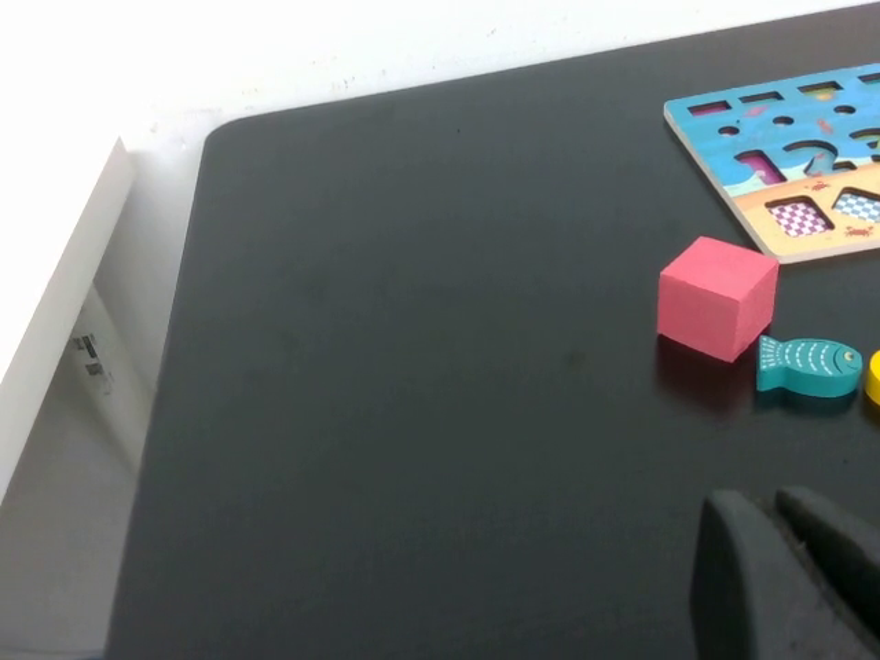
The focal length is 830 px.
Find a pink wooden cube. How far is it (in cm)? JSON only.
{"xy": [715, 296], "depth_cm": 31.2}
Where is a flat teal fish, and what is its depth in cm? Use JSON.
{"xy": [809, 369], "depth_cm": 30.0}
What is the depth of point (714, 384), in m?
0.315
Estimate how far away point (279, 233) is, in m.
0.440
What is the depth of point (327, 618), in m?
0.257
